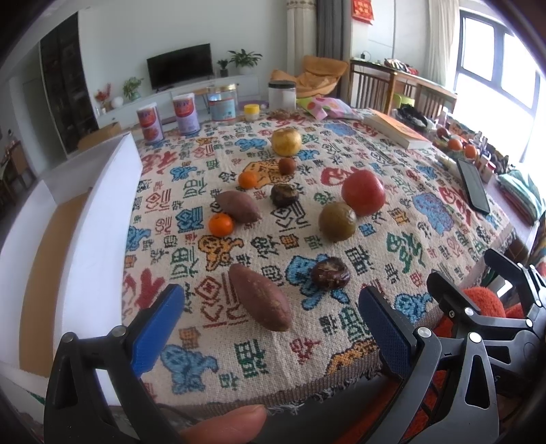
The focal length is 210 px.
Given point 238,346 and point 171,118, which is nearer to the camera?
point 238,346

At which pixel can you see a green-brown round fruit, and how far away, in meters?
[337, 221], 0.244 meters

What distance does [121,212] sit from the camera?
278 millimetres

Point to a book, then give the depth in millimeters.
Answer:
[396,132], 489 millimeters

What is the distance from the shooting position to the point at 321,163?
39.8 centimetres

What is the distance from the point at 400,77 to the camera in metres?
1.35

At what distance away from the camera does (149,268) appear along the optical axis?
24.5 centimetres

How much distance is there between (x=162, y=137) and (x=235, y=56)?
2.53 m

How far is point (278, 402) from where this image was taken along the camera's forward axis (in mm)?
152

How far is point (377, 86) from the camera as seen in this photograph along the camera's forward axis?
163.1 centimetres

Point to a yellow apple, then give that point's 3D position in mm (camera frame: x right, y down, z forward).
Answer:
(286,141), at (31, -167, 391)

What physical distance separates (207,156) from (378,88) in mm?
2159

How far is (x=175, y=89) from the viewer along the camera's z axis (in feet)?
6.95

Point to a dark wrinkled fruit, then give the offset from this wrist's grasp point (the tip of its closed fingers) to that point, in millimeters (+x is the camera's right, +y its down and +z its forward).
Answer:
(330, 273), offset (63, 15, 79)

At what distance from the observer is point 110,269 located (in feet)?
0.68

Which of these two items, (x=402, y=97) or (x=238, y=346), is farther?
(x=402, y=97)

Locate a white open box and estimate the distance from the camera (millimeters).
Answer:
(102,212), 216 millimeters

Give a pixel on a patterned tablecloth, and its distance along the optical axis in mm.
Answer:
(403,239), 268 mm

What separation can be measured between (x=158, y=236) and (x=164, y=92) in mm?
2800

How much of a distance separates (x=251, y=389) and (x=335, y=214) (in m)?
0.21

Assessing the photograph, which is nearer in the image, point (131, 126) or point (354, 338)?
point (354, 338)

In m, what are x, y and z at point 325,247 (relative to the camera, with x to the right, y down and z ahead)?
(0.071, 0.028, 0.264)

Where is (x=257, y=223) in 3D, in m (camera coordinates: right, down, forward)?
(-0.018, -0.003, 0.296)
